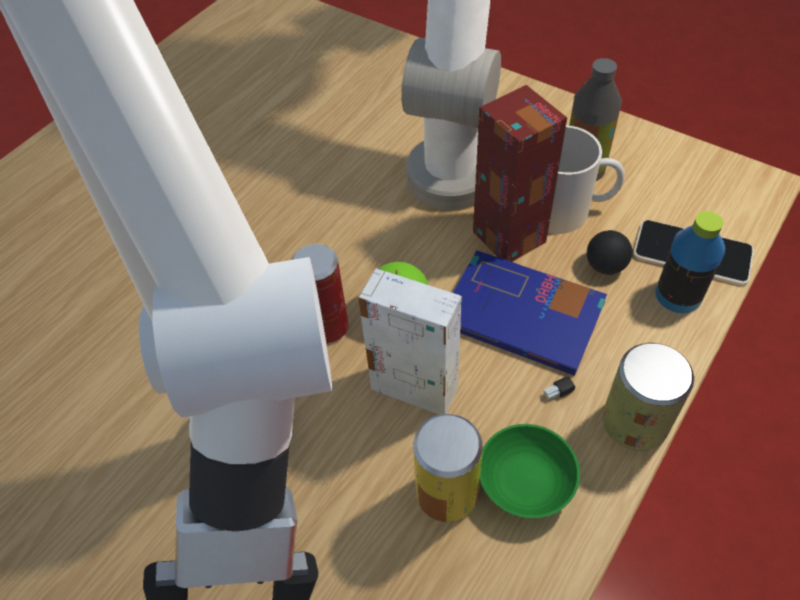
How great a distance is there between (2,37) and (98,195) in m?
2.875

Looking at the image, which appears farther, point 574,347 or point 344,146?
point 344,146

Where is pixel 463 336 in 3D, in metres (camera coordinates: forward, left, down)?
(0.942, -0.078, 0.045)

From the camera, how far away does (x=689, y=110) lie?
2.514m

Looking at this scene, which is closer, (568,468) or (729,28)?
(568,468)

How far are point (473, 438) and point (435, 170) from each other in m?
0.447

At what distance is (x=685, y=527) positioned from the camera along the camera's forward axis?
5.569 feet

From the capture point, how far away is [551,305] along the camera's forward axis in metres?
0.946

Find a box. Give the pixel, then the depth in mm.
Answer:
(516, 171), 869 mm

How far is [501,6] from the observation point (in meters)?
2.908

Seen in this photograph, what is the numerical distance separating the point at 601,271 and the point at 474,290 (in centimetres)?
16.2

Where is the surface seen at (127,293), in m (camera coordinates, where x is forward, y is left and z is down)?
(1.004, 0.357, -0.009)

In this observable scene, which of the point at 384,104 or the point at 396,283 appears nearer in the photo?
the point at 396,283

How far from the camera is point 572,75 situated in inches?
104.18

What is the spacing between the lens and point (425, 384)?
83.7 cm

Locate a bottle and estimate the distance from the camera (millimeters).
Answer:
(691,264), 877 millimeters

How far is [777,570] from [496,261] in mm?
1126

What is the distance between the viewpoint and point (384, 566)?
0.779 metres

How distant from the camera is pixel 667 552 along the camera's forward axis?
1.667 m
